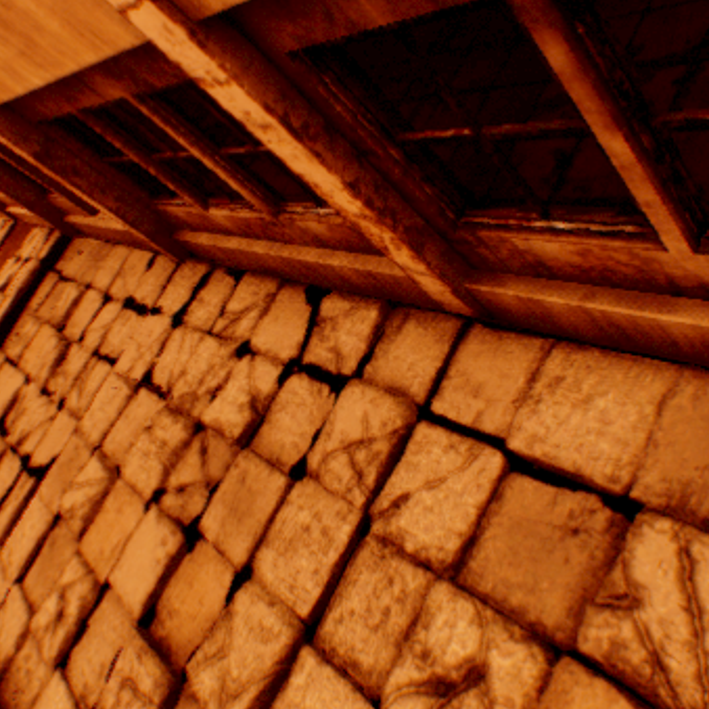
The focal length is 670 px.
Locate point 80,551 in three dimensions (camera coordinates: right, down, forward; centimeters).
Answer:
(-278, 197, 685)

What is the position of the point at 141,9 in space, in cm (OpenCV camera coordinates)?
(-102, -166, 309)

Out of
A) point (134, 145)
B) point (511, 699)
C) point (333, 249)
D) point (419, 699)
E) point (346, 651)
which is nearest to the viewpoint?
point (511, 699)

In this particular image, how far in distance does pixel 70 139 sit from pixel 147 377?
2.80m

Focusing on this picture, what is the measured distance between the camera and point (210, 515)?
226 inches

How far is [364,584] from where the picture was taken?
14.6ft

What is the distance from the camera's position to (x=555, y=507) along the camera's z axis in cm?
387

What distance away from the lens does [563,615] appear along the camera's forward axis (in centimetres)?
356

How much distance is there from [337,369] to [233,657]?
7.52ft

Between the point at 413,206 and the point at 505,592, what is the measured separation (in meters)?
2.32

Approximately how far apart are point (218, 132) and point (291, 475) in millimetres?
5696

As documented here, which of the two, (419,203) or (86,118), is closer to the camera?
(419,203)

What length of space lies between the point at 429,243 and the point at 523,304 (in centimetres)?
73

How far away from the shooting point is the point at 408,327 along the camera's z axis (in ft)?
17.6

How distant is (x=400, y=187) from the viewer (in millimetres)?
3979

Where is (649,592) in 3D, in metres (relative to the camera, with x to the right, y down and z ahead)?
(1.39, 1.12, 3.26)

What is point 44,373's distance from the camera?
9812mm

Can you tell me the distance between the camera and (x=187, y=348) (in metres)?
7.46

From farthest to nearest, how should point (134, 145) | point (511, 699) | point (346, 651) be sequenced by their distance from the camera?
point (134, 145)
point (346, 651)
point (511, 699)

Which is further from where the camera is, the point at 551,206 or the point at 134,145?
the point at 134,145

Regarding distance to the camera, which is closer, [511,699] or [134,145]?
[511,699]

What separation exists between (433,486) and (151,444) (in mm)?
3517

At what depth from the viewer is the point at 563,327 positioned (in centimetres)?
439
